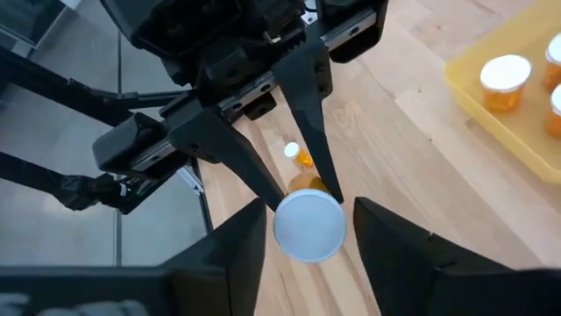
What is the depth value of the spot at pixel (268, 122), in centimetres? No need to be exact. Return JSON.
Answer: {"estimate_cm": 60}
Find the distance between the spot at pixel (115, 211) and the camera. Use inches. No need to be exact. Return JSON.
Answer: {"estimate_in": 93}
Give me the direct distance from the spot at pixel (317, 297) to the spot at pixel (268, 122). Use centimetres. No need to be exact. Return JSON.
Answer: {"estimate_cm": 34}
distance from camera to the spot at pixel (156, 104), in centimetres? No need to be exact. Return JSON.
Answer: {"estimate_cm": 55}
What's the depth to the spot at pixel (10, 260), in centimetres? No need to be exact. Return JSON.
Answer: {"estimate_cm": 314}
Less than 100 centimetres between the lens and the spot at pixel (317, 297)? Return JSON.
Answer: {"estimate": true}
